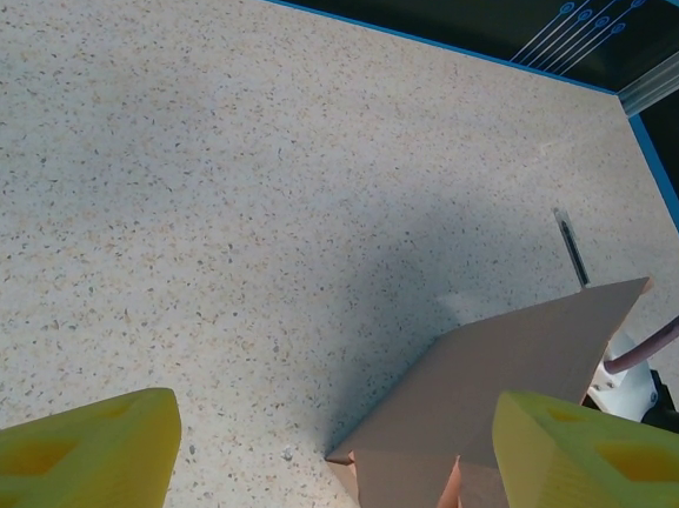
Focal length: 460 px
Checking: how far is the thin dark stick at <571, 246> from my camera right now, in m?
Around 0.544 meters.
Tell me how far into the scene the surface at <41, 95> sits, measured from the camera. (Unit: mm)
Around 318 millimeters.
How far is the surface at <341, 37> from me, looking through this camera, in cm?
Around 48.8 centimeters.
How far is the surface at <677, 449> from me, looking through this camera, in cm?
Around 6.7 centimeters.
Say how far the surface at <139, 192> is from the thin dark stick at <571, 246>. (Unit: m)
Around 0.473 meters.
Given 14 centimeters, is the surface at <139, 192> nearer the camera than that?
No.
